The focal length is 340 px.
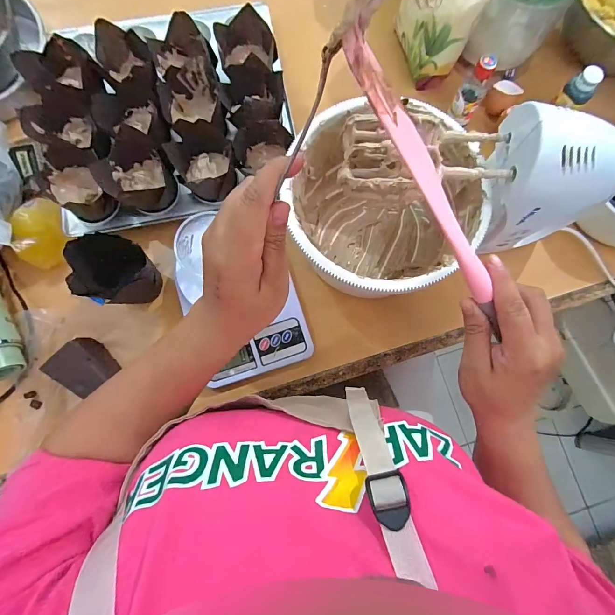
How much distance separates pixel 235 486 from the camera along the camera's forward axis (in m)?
0.22

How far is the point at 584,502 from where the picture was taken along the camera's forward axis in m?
1.08

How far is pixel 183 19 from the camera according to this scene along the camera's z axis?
43.5 cm

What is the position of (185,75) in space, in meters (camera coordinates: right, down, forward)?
(-0.149, -0.283, 0.431)

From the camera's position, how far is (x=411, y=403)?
0.71 m

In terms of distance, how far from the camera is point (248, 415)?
29.1 centimetres

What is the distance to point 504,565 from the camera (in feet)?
0.61

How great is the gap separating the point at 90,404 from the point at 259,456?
16.1 centimetres

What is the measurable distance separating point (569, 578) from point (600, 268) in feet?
1.33

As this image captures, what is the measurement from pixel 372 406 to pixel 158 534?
177mm

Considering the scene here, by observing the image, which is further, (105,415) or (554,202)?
(554,202)

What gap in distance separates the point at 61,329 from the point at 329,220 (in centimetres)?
35.8

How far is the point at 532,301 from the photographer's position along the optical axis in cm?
25.3

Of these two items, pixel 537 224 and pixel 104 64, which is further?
pixel 104 64

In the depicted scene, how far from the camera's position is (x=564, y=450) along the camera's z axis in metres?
1.10

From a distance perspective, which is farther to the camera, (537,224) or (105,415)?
(537,224)

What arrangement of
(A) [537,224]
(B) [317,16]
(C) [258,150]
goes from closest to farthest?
(A) [537,224]
(C) [258,150]
(B) [317,16]

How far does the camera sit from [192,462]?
0.24 m

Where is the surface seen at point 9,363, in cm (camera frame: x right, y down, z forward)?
(-34.3, 6.5, 39.9)

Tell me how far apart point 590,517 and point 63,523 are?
148.3 cm

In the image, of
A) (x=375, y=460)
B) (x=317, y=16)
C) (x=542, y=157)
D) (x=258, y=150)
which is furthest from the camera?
(x=317, y=16)

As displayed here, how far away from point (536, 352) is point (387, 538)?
0.16m

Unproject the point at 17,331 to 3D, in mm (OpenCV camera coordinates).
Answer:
(-353, 31, 424)
